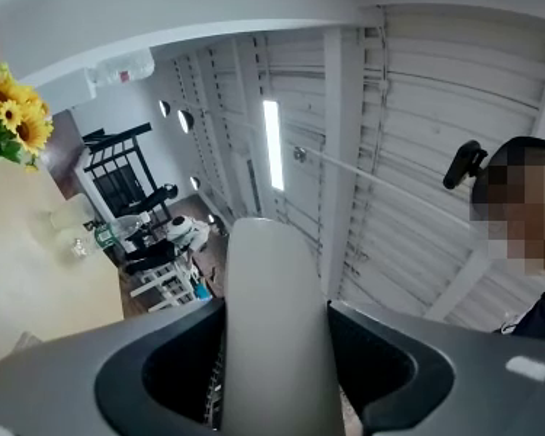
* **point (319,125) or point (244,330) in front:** Point (244,330)
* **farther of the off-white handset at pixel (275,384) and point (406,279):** Point (406,279)
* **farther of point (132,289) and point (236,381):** Point (132,289)
